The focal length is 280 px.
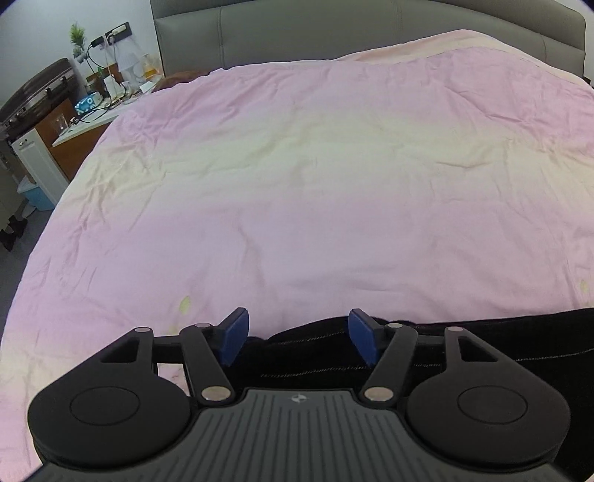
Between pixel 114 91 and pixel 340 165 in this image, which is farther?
pixel 114 91

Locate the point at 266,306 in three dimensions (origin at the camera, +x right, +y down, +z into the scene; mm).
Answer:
(-35, 68, 315)

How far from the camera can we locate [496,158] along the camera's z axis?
424 mm

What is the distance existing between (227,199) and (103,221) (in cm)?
25.6

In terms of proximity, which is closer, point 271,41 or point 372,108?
point 372,108

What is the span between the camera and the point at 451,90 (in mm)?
560

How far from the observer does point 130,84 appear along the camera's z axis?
1.014 metres

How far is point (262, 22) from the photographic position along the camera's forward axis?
2.456 feet

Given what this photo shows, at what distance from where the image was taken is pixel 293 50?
2.629 ft

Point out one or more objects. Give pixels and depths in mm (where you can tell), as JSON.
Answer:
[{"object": "cluttered nightstand", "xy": [97, 108], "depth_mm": 998}, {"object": "grey padded headboard", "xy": [297, 33], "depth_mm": 762}, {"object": "pink bed cover", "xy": [297, 167], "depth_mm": 449}, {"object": "dark suitcase", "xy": [37, 92]}]

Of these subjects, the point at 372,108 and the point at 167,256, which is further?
the point at 372,108

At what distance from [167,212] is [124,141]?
12.97 inches

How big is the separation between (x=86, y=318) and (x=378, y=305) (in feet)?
1.355

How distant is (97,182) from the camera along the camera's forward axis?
1.606 ft

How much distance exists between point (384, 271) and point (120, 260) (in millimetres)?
389

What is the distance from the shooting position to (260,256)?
35.7cm

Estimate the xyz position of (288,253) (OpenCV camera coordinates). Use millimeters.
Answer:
(-11, 6, 357)

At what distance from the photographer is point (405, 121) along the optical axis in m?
0.499
